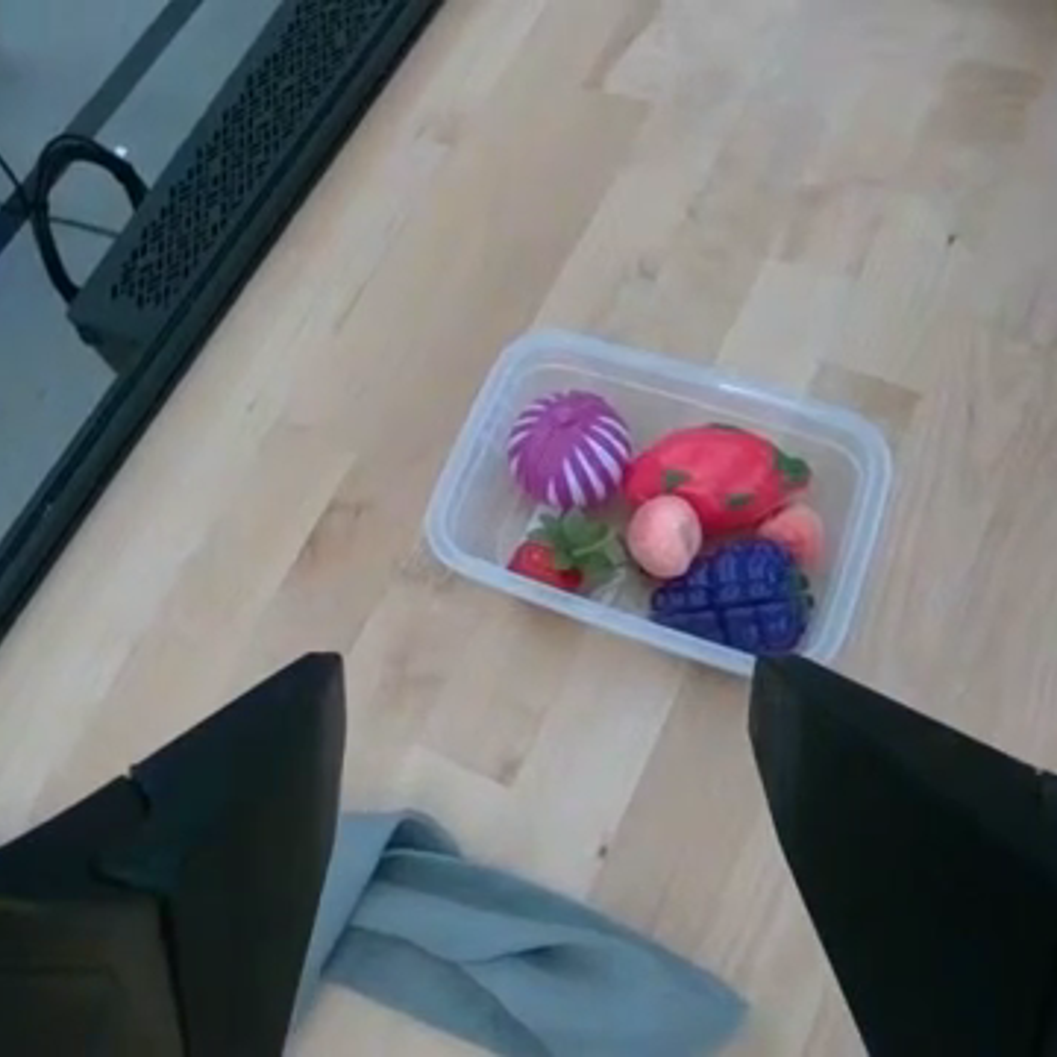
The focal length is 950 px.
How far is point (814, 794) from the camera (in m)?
0.090
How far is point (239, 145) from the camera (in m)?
0.946
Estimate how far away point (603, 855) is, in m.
0.386
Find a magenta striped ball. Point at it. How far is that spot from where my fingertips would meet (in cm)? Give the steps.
Where the fingertips would meet: at (556, 703), depth ≈ 11.0 cm
Magenta striped ball: at (568, 444), depth ≈ 41.4 cm
Forward = object depth − fingertip depth = 41.4 − 11.0 = 30.4 cm
Right of the fingertips ≈ 3.3 cm
Down from the fingertips ≈ -5.9 cm
Distance = √(forward² + right² + down²) = √(30.4² + 3.3² + (-5.9)²) = 31.1 cm
